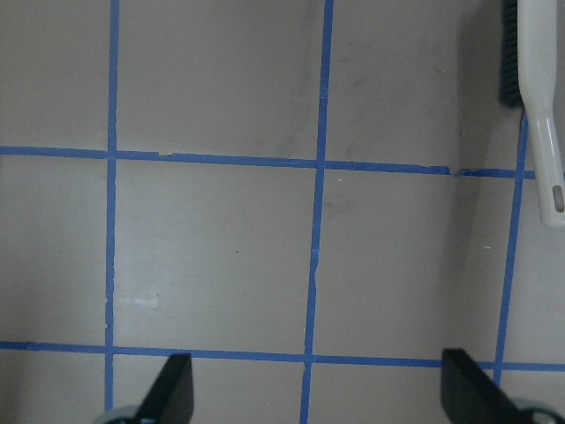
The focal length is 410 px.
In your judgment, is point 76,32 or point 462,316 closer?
point 76,32

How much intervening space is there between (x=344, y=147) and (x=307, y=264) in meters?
0.15

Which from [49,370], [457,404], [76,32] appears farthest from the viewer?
[49,370]

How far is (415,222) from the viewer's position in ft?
1.61

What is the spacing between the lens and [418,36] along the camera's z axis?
1.542 ft

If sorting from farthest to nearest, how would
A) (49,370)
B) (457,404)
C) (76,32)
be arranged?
(49,370)
(76,32)
(457,404)

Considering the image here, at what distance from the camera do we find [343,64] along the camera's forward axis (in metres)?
0.47

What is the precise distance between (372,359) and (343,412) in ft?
0.26

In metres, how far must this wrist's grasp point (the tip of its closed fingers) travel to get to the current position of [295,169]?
0.34

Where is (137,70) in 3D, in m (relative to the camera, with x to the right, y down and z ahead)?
(-0.173, -0.160, 0.468)

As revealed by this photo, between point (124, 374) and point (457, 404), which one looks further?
point (124, 374)

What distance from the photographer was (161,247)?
49.0 centimetres

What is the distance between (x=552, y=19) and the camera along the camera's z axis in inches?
16.64

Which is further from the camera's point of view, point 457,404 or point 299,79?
point 299,79

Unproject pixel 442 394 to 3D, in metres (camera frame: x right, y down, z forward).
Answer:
(0.055, 0.066, 0.145)

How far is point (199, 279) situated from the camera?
1.623ft

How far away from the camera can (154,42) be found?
46.6 cm

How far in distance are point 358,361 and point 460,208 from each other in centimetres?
22.5

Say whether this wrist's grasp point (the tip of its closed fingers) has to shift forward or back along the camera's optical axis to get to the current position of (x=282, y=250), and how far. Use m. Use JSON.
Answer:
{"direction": "forward", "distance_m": 0.333}

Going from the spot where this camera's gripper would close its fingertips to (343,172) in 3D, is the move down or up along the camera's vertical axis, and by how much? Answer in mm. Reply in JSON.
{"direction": "up", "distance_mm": 103}

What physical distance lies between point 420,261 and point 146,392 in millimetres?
377

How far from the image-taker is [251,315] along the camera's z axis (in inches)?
19.71

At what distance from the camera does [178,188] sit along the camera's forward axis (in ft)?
1.58

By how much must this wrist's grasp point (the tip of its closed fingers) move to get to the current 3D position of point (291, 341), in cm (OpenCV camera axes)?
(-0.6, 10.3, 34.5)

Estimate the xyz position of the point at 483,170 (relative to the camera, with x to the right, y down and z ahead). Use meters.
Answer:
(0.233, -0.047, 0.486)

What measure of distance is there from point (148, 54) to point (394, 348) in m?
0.46

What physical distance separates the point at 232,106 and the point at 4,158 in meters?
0.27
